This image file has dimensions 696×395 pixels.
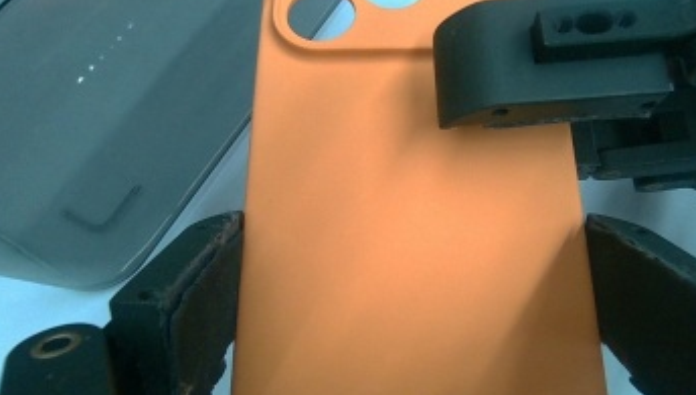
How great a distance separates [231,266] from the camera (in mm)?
84

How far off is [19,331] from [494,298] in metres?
0.158

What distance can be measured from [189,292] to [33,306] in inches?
4.92

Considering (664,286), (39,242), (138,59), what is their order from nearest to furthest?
(664,286) < (39,242) < (138,59)

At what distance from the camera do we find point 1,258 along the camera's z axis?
161 millimetres

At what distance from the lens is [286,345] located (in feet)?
0.278

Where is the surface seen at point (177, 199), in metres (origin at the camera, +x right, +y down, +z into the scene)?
(-0.063, 0.001, 0.167)

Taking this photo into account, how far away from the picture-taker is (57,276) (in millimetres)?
159

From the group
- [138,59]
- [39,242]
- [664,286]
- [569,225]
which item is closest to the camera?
[664,286]

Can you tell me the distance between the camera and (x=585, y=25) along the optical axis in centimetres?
6.8

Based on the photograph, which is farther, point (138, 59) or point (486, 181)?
point (138, 59)

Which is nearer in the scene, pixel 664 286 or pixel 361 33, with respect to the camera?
pixel 664 286

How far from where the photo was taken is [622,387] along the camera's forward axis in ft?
0.492

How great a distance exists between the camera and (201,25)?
7.59 inches

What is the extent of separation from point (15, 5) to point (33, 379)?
20.2cm

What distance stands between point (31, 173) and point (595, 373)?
19.3 centimetres

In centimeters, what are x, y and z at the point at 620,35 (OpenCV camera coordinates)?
(4.1, -2.4, 6.4)

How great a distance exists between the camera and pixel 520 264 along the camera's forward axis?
0.086 metres

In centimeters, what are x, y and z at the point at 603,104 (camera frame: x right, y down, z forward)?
(4.1, -1.5, 6.8)

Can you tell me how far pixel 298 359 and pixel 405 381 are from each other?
0.069ft

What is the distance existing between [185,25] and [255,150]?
124mm

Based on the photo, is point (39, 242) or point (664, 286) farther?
point (39, 242)

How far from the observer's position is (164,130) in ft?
0.579
